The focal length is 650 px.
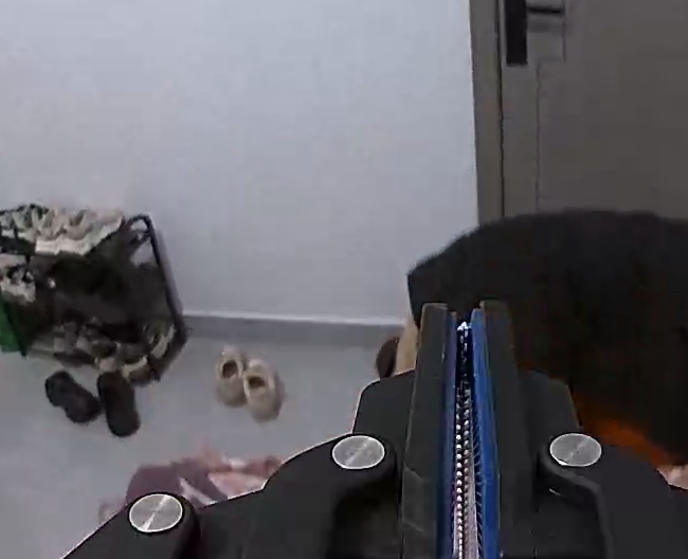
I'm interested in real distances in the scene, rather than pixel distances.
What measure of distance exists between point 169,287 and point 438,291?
1532 millimetres

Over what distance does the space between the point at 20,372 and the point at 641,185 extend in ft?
7.025

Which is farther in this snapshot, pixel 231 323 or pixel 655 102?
pixel 231 323

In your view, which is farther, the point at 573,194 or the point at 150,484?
the point at 573,194

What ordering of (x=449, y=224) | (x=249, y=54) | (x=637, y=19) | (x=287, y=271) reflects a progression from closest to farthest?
(x=637, y=19), (x=249, y=54), (x=449, y=224), (x=287, y=271)

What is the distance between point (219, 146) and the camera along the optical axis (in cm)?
185.2

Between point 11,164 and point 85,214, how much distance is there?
0.415 metres

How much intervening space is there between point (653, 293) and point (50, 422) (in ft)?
6.030

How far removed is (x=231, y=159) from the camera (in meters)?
1.866

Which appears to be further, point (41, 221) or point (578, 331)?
point (41, 221)

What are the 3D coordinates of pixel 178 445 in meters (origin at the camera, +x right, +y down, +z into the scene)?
(-0.484, 0.486, 1.812)

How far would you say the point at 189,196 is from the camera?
1.961 m

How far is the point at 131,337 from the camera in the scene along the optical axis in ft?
6.687

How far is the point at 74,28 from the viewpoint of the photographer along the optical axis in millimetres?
1759

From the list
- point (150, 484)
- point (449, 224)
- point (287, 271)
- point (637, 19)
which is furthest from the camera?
point (287, 271)

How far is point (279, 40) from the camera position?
1.654 meters

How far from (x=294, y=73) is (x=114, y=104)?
595 mm

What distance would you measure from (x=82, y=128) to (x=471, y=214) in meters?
1.239

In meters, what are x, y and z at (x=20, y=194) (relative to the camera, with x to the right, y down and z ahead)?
(-1.166, -0.249, 2.123)

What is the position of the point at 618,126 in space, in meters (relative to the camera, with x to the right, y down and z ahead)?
(0.719, -0.391, 1.572)

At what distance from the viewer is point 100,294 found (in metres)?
1.987

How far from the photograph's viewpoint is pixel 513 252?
0.773 metres

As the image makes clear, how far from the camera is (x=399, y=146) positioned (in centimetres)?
174.3
